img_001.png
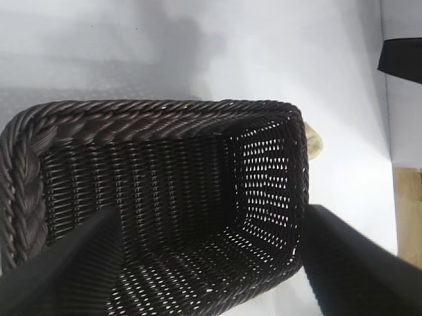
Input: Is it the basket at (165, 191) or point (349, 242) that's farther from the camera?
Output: The basket at (165, 191).
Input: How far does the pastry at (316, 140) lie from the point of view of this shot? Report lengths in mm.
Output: Approx. 467 millimetres.
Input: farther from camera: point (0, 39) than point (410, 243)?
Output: Nope.
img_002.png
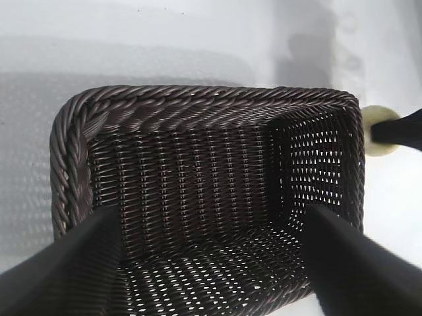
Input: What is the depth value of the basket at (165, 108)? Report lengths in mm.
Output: Approx. 237 millimetres.
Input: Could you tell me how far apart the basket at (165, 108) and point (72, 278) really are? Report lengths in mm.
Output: Approx. 178 millimetres.
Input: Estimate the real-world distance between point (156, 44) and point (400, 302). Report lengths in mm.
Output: Approx. 300 millimetres.
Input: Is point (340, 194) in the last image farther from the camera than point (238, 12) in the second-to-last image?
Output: Nope.
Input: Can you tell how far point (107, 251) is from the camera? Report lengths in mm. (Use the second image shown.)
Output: Approx. 92 millimetres.
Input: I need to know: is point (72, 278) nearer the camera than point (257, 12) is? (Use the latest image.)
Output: Yep.
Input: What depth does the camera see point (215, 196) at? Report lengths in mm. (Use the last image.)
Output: Approx. 354 millimetres.
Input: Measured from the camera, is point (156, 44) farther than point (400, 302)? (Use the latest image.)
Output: Yep.
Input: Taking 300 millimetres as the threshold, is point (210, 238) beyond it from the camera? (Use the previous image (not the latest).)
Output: Yep.
